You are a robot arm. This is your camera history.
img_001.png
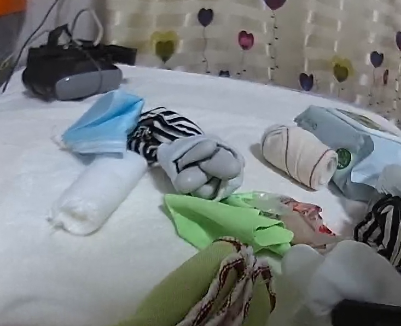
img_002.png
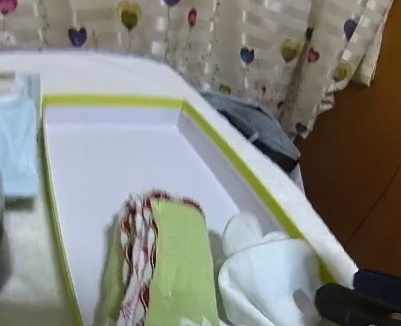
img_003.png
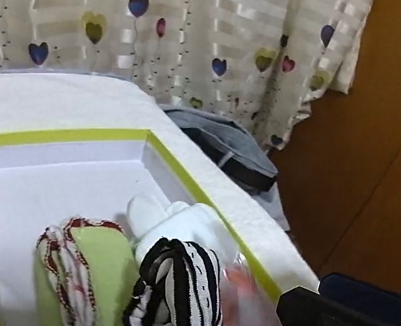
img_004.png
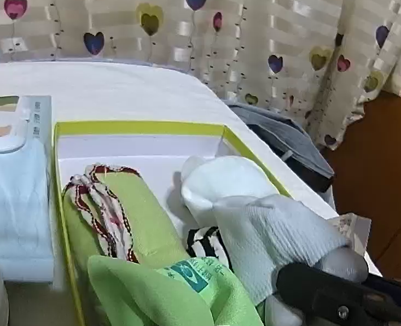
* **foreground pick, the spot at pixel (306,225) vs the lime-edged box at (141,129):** the spot at pixel (306,225)
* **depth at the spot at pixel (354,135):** 99 cm
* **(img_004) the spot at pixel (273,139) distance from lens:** 66 cm
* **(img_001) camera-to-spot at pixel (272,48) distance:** 84 cm
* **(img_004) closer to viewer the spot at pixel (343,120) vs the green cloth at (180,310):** the green cloth at (180,310)
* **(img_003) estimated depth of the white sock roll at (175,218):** 19 cm
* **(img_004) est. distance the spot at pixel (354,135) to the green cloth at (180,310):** 102 cm
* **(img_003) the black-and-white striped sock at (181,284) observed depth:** 12 cm
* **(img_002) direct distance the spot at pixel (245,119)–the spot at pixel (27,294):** 69 cm
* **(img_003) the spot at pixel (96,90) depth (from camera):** 47 cm
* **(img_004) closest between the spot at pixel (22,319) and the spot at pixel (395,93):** the spot at pixel (22,319)
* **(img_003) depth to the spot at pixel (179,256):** 13 cm
